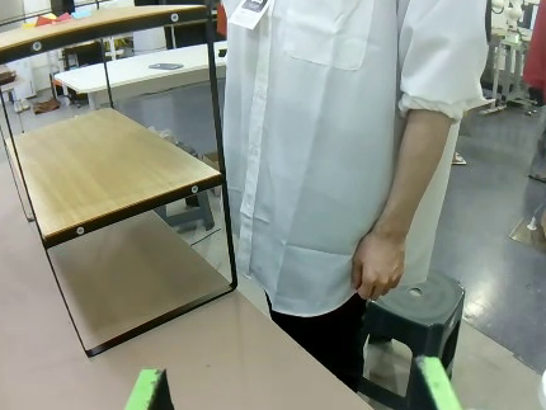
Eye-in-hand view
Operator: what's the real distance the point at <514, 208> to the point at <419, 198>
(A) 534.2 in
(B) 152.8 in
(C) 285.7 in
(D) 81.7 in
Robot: D
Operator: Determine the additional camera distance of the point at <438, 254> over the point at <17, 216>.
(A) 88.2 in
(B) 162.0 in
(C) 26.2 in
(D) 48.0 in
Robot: D
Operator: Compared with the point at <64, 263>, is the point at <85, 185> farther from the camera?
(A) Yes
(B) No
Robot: B
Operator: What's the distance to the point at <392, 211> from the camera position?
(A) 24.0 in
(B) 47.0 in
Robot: A
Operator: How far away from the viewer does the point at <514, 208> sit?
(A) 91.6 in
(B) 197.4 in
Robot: A
